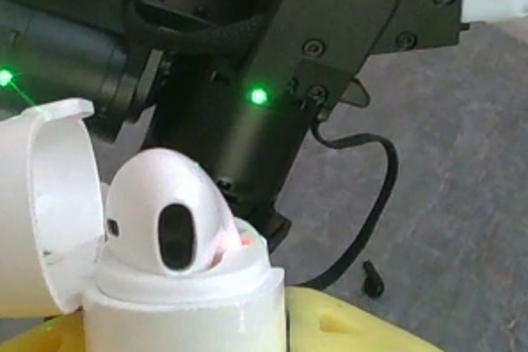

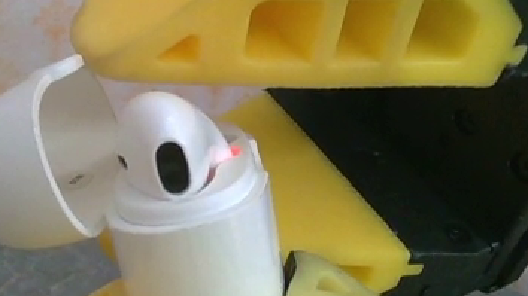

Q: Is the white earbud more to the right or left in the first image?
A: left
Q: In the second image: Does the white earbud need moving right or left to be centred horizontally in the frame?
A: right
